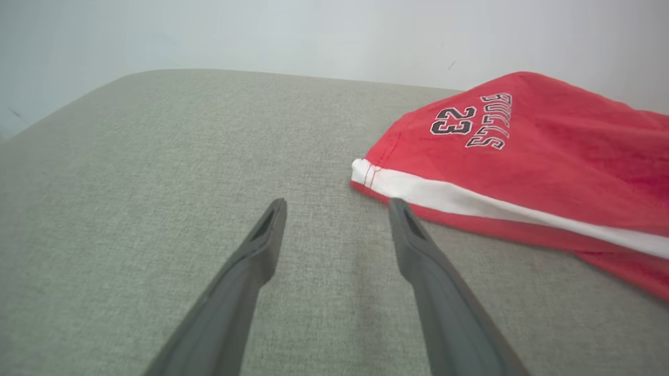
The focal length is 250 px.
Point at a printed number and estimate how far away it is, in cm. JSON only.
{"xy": [477, 141], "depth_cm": 19.8}
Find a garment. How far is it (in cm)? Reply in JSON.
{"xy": [526, 162], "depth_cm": 17.7}
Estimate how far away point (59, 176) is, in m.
0.19
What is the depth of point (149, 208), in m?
0.17
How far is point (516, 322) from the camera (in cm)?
14.0
